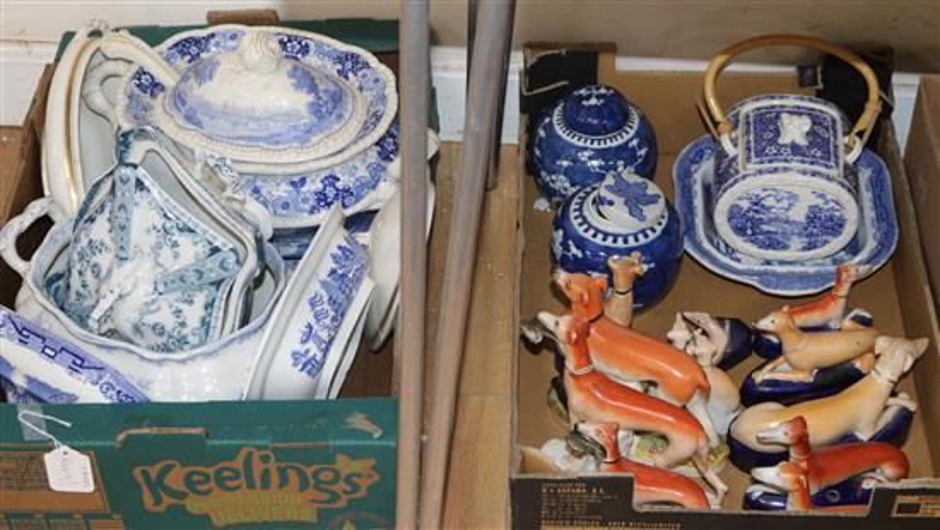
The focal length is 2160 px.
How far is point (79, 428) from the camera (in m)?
1.877
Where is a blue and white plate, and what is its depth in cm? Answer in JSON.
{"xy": [289, 48], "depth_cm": 215.6}
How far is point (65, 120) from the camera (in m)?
2.038
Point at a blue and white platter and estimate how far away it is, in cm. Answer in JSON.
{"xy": [769, 270], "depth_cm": 214.9}
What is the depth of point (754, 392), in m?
2.051
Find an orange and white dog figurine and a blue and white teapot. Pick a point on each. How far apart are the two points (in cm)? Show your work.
Orange and white dog figurine: at (624, 400), depth ≈ 197.4 cm
Blue and white teapot: at (787, 164), depth ≈ 212.7 cm
Offset in the image plane ≈ 28.1 cm
Depth offset = 212.7 − 197.4 = 15.3 cm
Total distance = √(offset in the image plane² + depth offset²) = √(28.1² + 15.3²) = 32.0 cm
